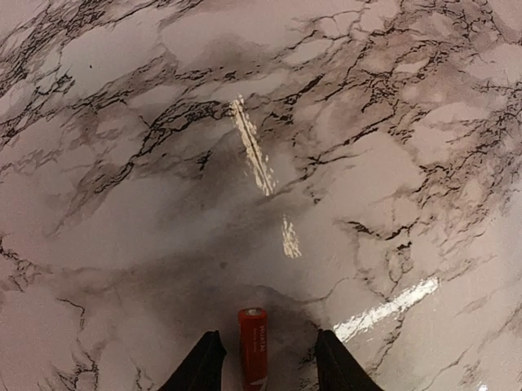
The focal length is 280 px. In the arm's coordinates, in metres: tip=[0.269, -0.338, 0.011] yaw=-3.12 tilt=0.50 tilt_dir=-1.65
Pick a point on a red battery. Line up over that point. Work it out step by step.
Red battery: pixel (253, 318)
Going straight down, the gripper lands at: (269, 344)
Gap right in the image ≈ -0.006 m
Gap up in the image ≈ 0.013 m
Image right, in the arm's axes = (cos(yaw), sin(yaw)) = (cos(-3.12), sin(-3.12)) = (-1.000, -0.022)
Image up, in the arm's axes = (-sin(yaw), cos(yaw)) = (0.022, -1.000)
Move = gap right * image right + gap up * image up = -0.006 * (-1.000, -0.022) + 0.013 * (0.022, -1.000) = (0.006, -0.013) m
Goal = tip + move = (0.269, -0.338) + (0.006, -0.013) = (0.275, -0.351) m
Length of the move = sqrt(0.006^2 + (-0.013)^2) = 0.014 m
Lined up before the move (within 0.02 m)? 0.014 < 0.02, so yes
